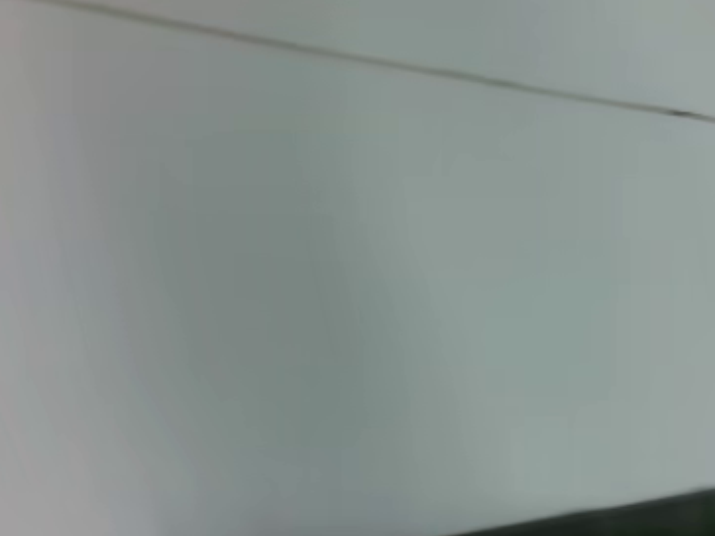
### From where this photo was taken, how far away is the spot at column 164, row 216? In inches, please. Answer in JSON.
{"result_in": 14.6}

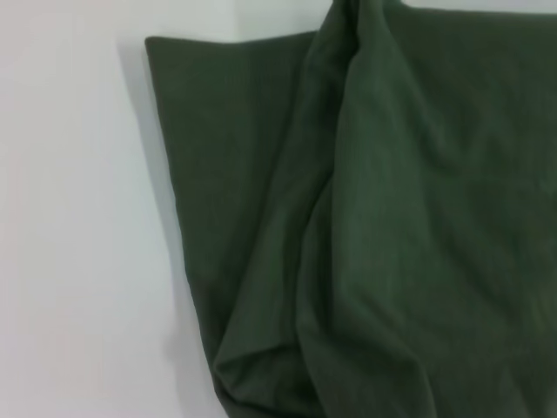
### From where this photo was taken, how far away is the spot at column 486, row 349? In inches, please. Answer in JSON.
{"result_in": 8.6}

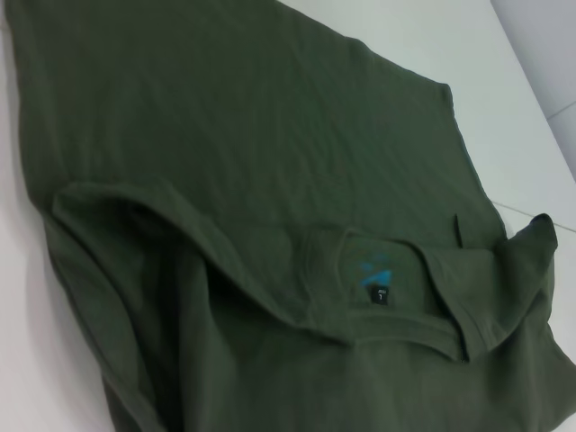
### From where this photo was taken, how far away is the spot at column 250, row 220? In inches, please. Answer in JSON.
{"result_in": 14.0}

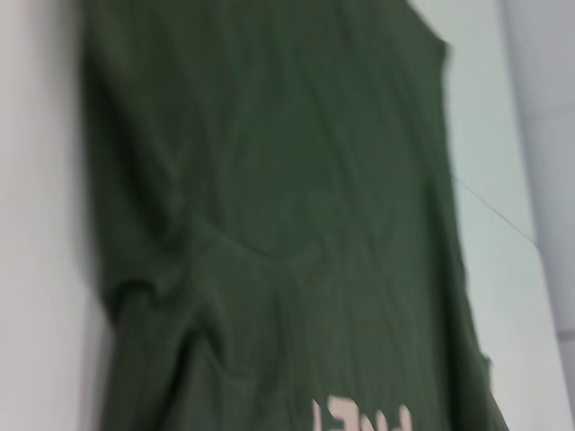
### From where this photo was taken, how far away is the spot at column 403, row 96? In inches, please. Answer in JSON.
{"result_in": 21.4}

